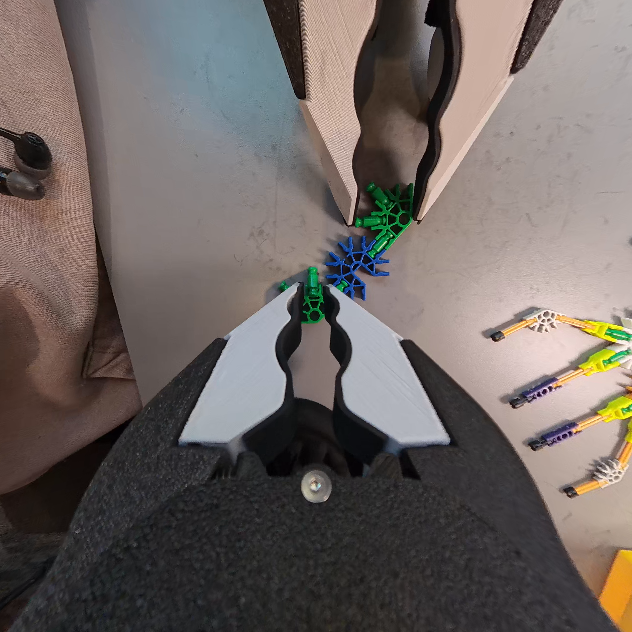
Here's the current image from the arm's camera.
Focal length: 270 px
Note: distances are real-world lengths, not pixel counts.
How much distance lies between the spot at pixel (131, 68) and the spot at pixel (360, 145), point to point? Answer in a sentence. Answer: The Euclidean distance from the spot at pixel (131, 68) to the spot at pixel (360, 145) measures 131 millimeters.
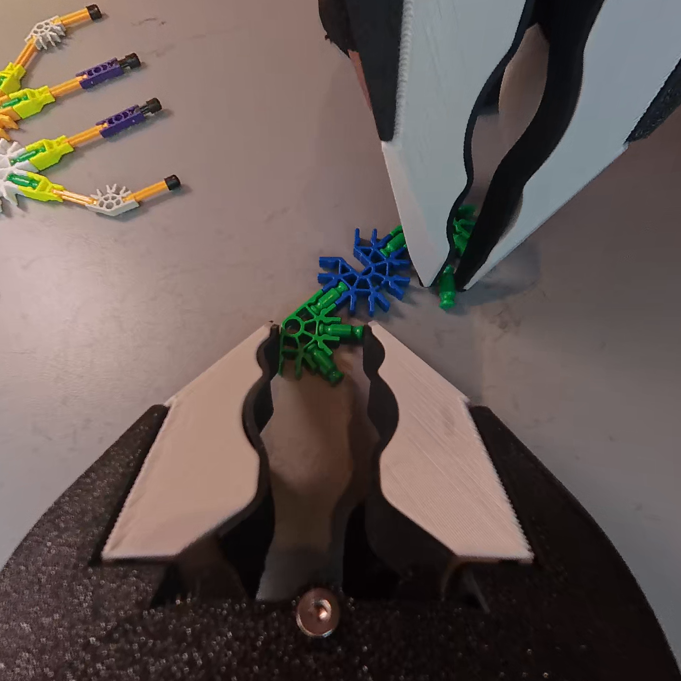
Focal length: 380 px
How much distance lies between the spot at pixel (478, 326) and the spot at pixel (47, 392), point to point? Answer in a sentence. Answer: The Euclidean distance from the spot at pixel (478, 326) to the spot at pixel (47, 392) measures 177 millimeters.
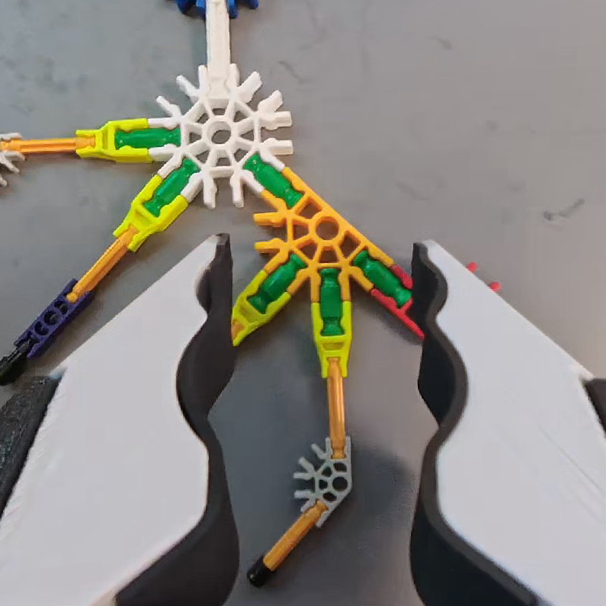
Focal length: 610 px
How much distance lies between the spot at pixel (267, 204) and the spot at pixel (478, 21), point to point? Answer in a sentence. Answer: The Euclidean distance from the spot at pixel (267, 204) to the spot at pixel (478, 21) measures 78 millimeters.
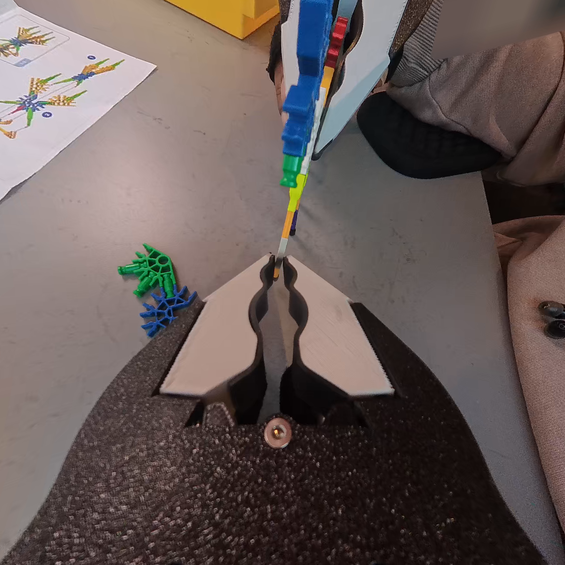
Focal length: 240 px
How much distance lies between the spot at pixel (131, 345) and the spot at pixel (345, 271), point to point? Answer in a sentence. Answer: The Euclidean distance from the spot at pixel (131, 345) to the spot at pixel (345, 271) measures 159 millimeters.
